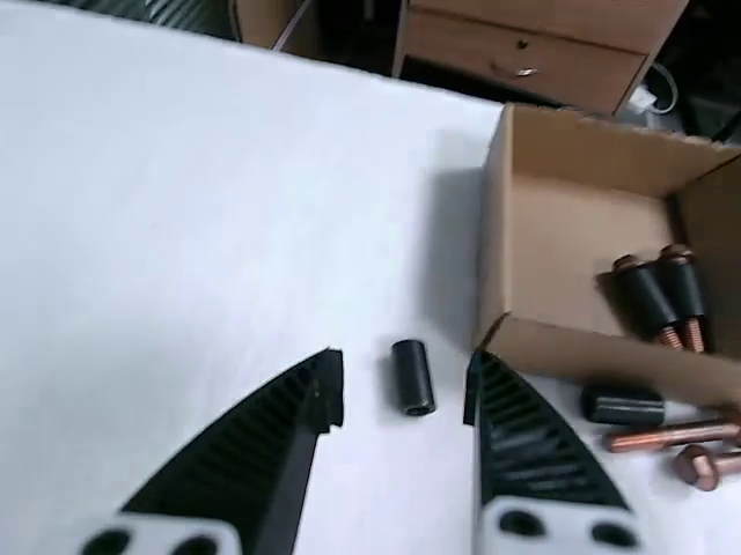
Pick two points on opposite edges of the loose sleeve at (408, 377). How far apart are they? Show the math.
Physical size ~ 1.6 cm
Opposite edges: (397, 380), (430, 374)
Size in pixels = sqrt((430 - 397)**2 + (380 - 374)**2) = 34 px
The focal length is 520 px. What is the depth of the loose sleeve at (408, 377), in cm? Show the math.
Distance from the camera = focal length * physical size / size in pixels = 520 * 1.6 / 34 = 24.5 cm
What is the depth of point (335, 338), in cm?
27.6
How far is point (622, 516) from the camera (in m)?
0.077
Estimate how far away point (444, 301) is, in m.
0.297
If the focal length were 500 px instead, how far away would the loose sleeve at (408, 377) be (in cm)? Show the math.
Distance from the camera = focal length * physical size / size in pixels = 500 * 1.6 / 34 = 23.5 cm
